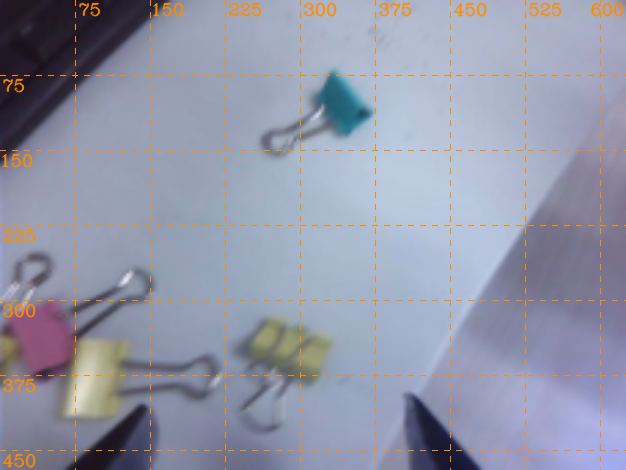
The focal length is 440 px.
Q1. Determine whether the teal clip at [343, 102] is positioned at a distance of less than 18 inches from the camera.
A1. yes

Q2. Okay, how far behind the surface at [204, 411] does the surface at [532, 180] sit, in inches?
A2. about 1.6 inches

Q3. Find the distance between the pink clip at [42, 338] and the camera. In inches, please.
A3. about 6.1 inches

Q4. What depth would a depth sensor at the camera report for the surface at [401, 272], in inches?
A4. about 6.9 inches

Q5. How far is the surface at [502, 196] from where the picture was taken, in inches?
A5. about 7.4 inches

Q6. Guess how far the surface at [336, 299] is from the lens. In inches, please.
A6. about 6.7 inches

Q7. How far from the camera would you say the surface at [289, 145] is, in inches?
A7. about 7.8 inches

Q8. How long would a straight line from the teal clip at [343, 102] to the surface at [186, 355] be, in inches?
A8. about 4.9 inches

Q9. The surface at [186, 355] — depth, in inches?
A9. about 6.3 inches

